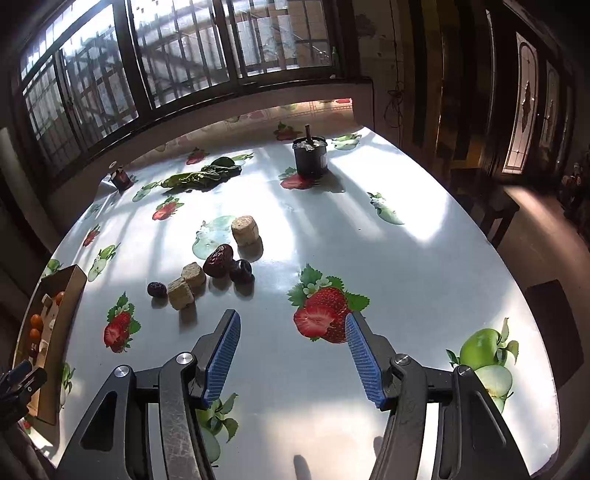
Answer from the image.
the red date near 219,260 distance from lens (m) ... 0.251
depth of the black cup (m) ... 0.360
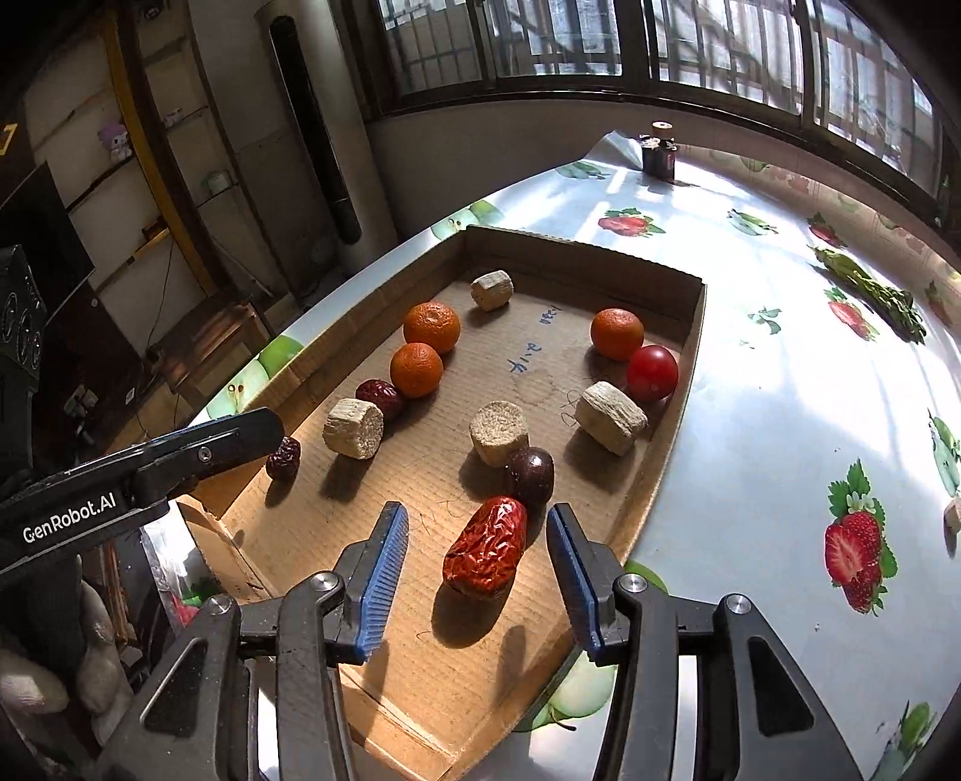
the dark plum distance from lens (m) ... 0.150
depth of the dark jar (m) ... 0.424
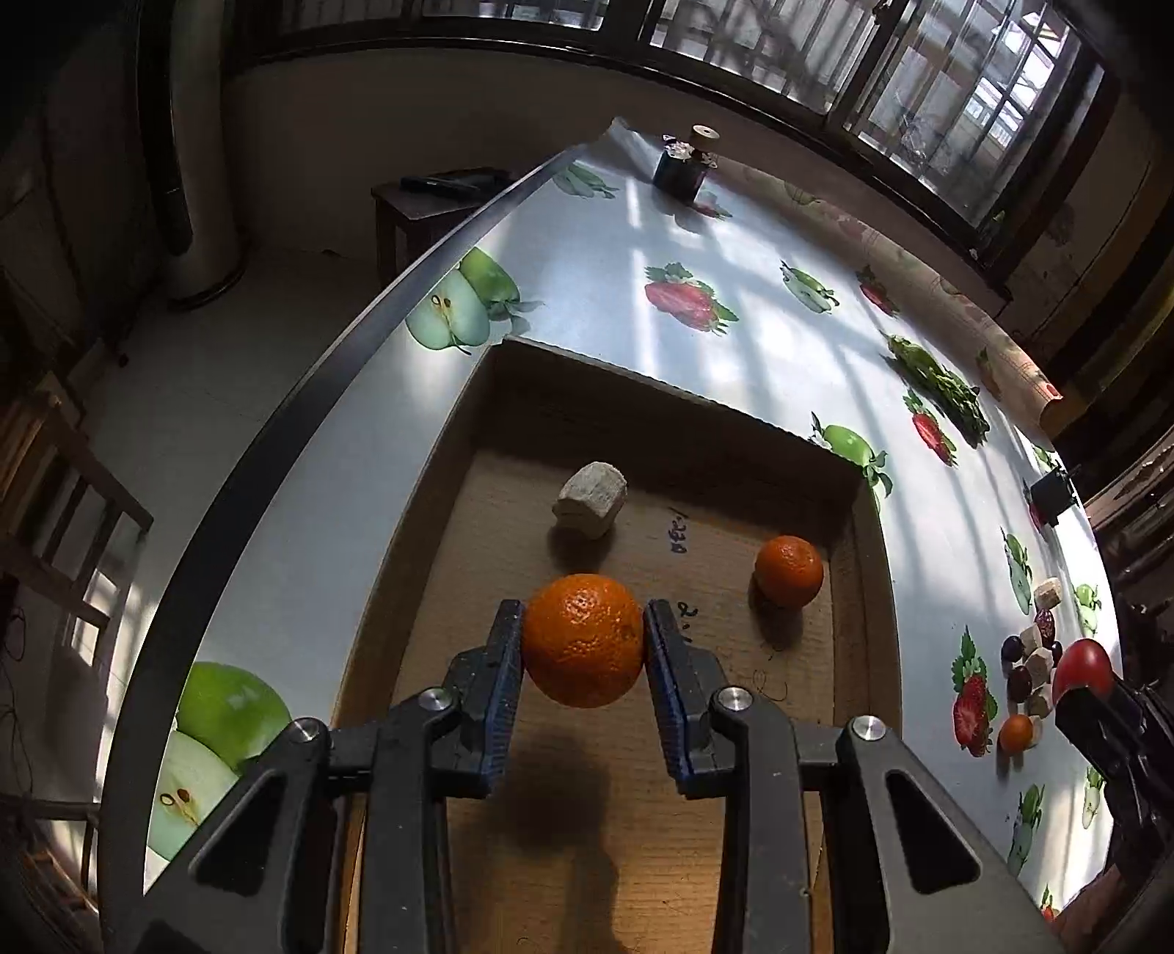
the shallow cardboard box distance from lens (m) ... 0.192
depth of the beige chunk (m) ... 0.171
